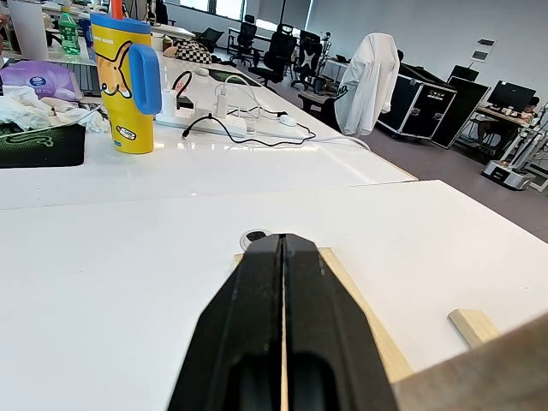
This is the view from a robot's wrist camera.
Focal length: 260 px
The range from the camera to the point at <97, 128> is 53 cm.
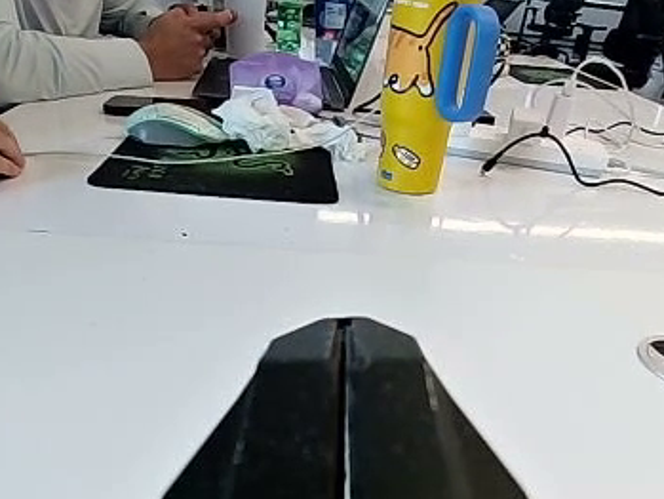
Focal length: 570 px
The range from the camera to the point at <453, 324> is 38 cm.
